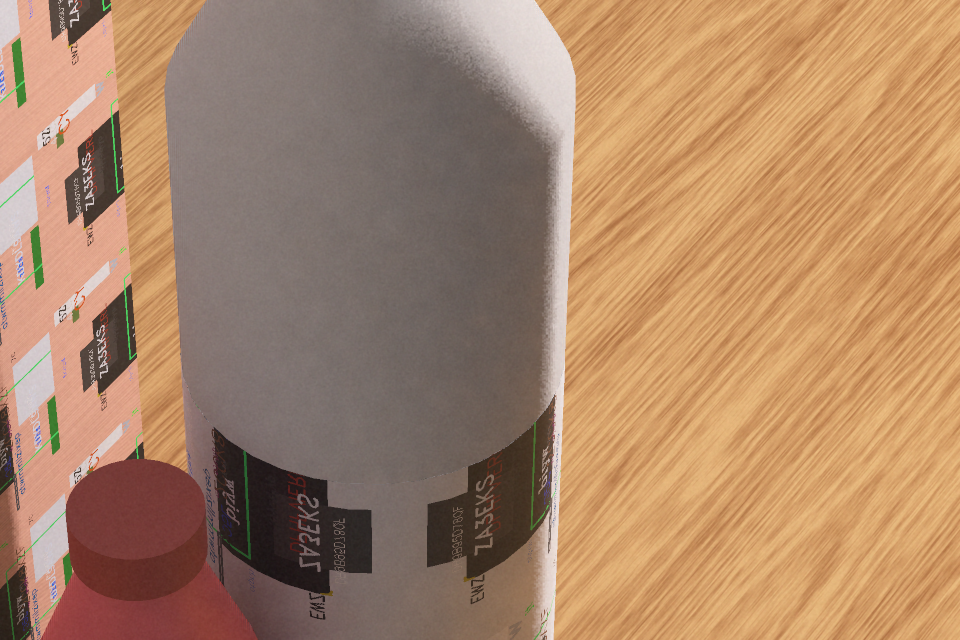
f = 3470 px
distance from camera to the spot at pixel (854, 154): 109 cm
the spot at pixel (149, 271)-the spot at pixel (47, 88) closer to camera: the spot at pixel (47, 88)
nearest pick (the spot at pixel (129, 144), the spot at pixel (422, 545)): the spot at pixel (422, 545)
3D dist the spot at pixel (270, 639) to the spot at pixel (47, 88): 14 cm
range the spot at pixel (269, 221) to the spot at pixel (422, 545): 10 cm
